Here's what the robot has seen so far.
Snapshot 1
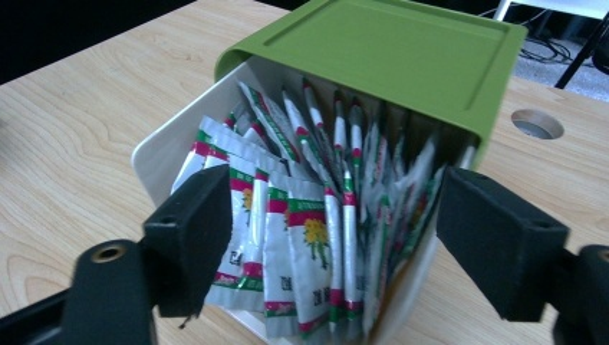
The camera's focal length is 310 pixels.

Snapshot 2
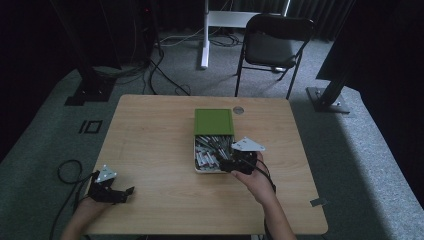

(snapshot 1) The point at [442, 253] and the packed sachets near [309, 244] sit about 13 cm from each other.
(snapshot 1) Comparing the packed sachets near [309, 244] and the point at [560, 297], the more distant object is the packed sachets near [309, 244].
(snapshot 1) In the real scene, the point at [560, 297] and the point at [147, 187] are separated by 16 cm, point to point.
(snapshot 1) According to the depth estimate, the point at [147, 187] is 16 cm from the camera.
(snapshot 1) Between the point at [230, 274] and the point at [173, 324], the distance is 8 cm.
